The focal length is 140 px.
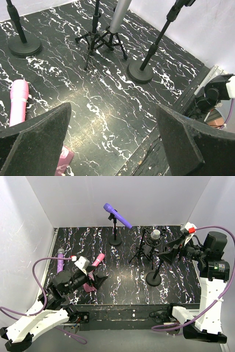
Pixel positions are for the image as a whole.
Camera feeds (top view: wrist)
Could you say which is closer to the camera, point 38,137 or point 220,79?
point 38,137

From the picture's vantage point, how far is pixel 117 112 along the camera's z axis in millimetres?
469

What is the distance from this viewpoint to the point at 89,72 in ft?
1.734

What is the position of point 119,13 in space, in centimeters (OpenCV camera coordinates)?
(1.4, -22.3, 41.7)

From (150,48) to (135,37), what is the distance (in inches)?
10.09

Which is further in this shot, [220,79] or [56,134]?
[220,79]

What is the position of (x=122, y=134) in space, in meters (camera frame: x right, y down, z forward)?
(0.022, 0.136, 0.434)

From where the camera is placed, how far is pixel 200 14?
2.053 feet

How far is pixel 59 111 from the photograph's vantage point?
117 mm

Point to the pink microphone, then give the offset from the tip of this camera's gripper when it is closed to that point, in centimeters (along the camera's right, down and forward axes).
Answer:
(18, 103), offset (-25.7, 2.0, 23.3)

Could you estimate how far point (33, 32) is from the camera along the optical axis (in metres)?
0.579

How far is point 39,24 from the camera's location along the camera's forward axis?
610mm

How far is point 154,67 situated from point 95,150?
1.342 ft

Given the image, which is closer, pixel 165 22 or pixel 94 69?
pixel 94 69

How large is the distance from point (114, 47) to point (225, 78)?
1.365 ft

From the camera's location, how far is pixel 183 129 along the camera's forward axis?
0.091 m

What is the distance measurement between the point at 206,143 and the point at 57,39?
63.1 centimetres

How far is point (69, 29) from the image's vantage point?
62.9 cm
